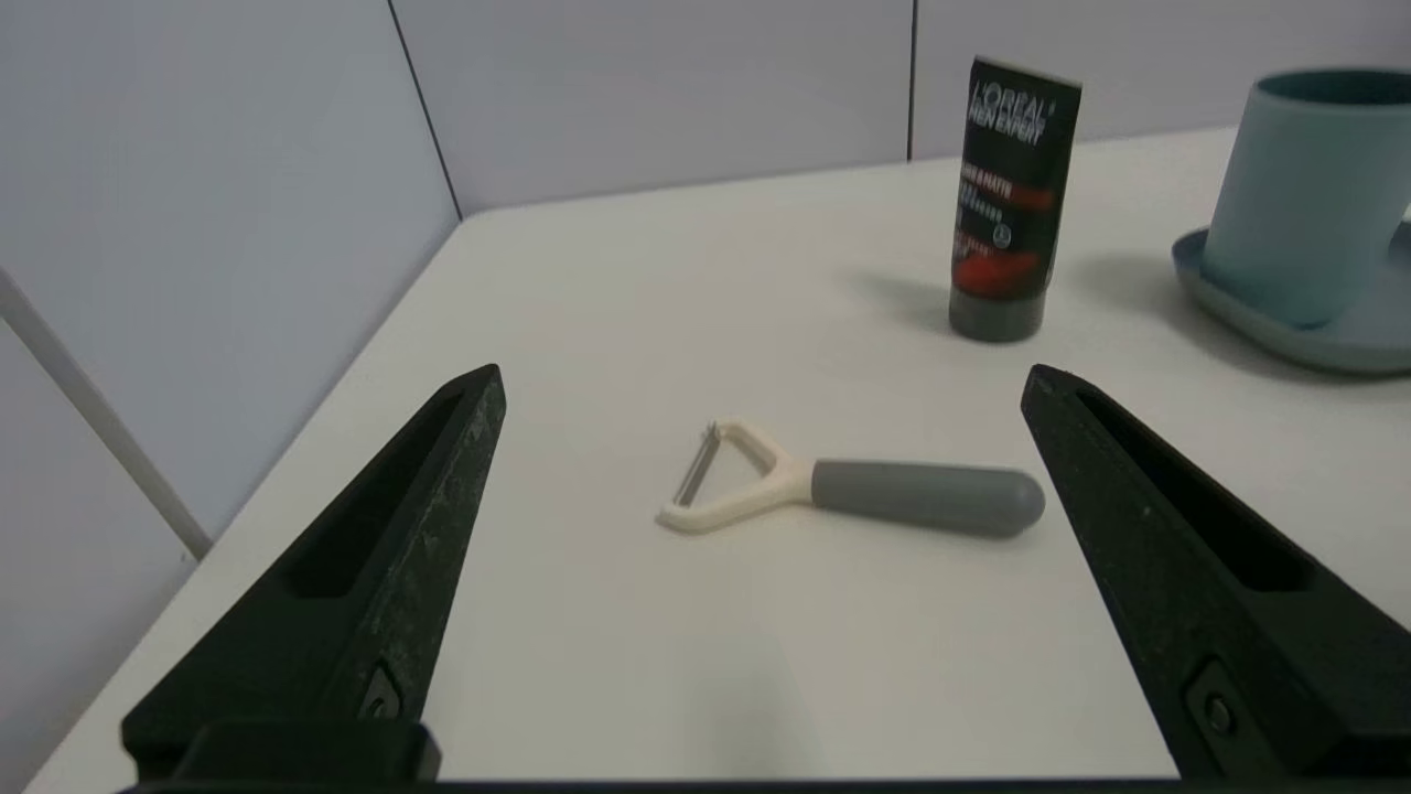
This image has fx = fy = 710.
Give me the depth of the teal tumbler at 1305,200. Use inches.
12.0 in

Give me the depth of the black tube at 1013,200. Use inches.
12.5 in

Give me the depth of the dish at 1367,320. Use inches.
13.2 in

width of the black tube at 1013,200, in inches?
2.0 in

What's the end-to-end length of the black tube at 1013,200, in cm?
12.7 cm

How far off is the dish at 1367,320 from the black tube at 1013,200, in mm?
186 mm

